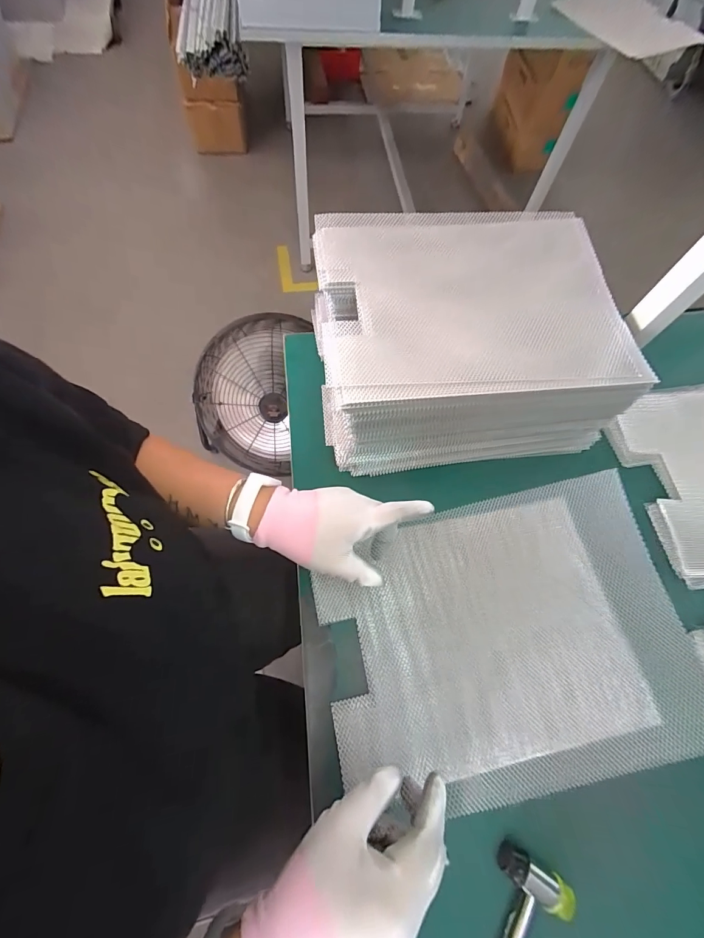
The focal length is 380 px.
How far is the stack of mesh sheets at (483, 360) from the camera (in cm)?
49.4
